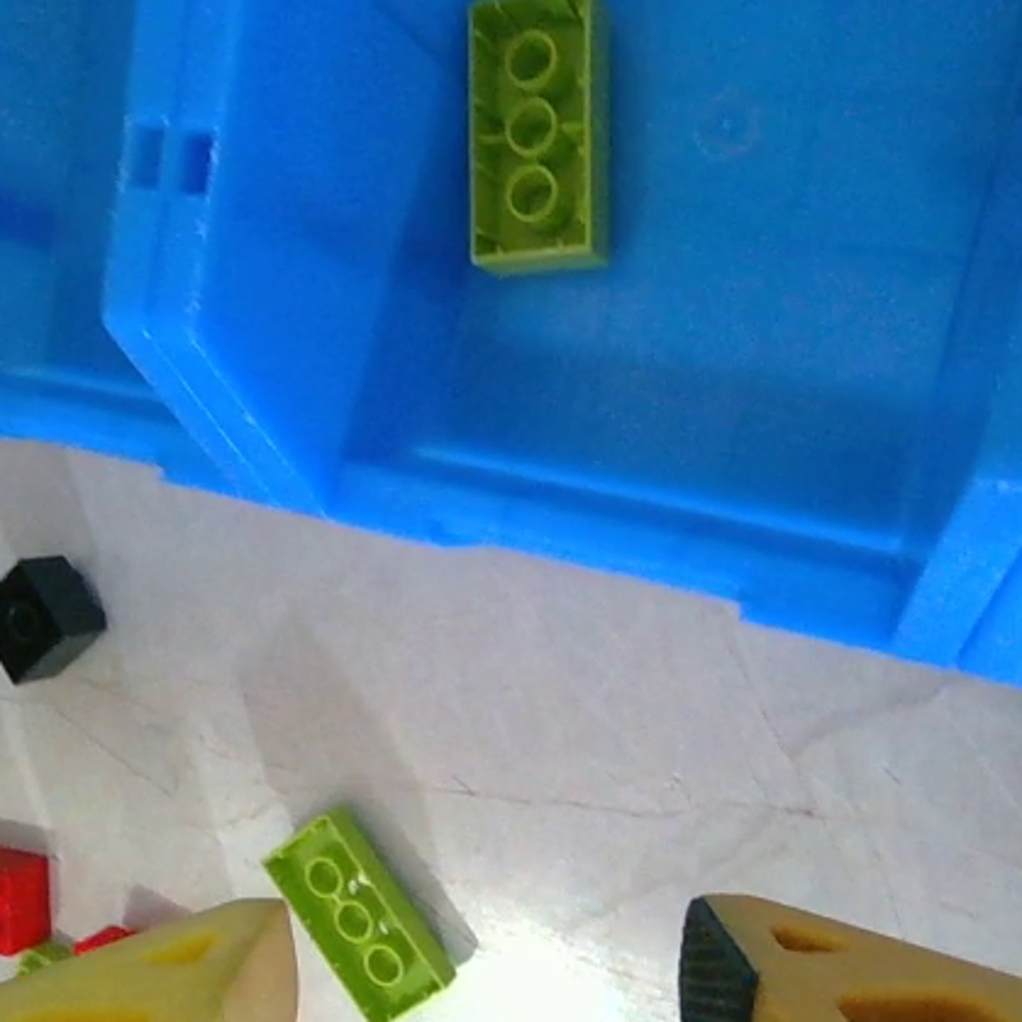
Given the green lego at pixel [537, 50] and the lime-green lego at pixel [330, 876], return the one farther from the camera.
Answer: lime-green lego
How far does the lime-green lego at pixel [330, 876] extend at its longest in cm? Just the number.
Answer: 6
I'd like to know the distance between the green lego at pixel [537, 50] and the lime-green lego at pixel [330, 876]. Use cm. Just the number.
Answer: 24
